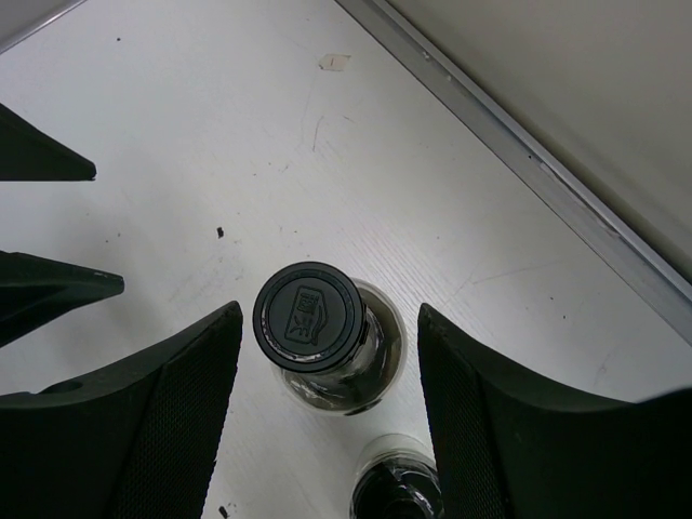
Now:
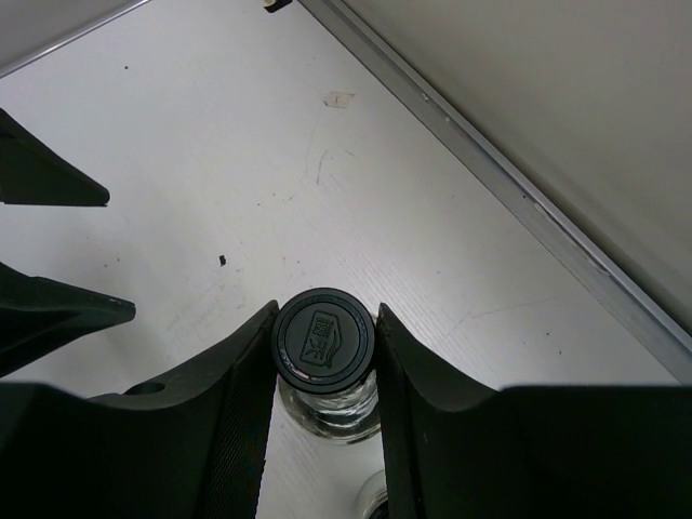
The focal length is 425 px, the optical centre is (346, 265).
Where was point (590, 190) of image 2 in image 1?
[599, 147]
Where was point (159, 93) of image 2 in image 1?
[152, 64]
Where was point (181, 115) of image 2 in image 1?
[175, 86]
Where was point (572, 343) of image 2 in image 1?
[578, 307]
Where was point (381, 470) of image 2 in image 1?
[381, 436]
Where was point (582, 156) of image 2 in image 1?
[589, 110]
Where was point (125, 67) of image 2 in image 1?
[118, 39]
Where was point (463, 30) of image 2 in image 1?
out of view
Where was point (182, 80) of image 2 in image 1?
[175, 50]
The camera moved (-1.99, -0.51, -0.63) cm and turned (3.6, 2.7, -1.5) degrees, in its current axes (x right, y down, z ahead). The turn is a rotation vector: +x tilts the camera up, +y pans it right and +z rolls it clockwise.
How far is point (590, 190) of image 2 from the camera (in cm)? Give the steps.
Same point in image 1: (599, 147)
Lens distortion: small
Without the rotation = (599, 147) rotated by (-3.6, -2.7, 1.5) degrees = (572, 184)
Shift in x = 572 - 590 = -18 px
Pixels from centre = 572 - 346 = 226 px
Depth = (focal length × move right - pixels from centre × move ahead) / shift = (425 × (-1.99) - 226 × (-0.63)) / (-18) = (-845.75 - (-142.38)) / (-18) = -703.37 / (-18) = 39.1 cm
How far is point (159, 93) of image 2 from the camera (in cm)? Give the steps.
Same point in image 1: (152, 64)
Lens distortion: small
Without the rotation = (152, 64) rotated by (-3.6, -2.7, 1.5) degrees = (138, 87)
Shift in x = 138 - 159 = -21 px
Pixels from centre = 138 - 346 = -208 px
Depth = (focal length × move right - pixels from centre × move ahead) / shift = (425 × (-1.99) - (-208) × (-0.63)) / (-21) = (-845.75 - 131.04) / (-21) = -976.79 / (-21) = 46.5 cm
